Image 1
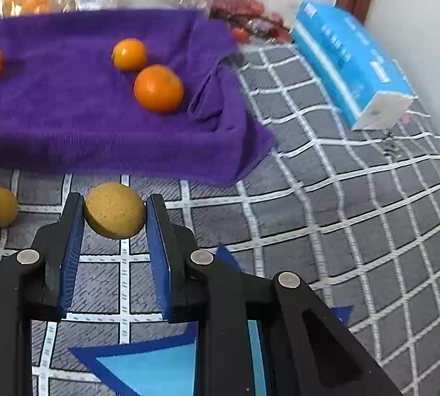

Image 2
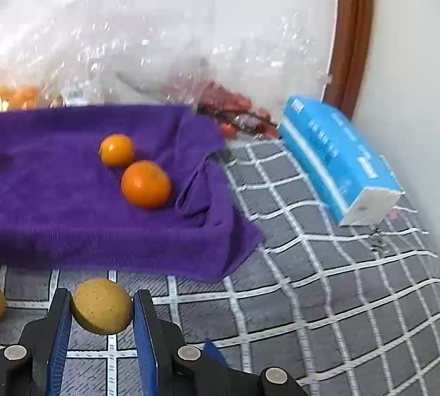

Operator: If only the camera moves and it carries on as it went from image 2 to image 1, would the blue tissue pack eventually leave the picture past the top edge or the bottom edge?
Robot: the top edge
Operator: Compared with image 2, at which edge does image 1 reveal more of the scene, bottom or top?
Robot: bottom
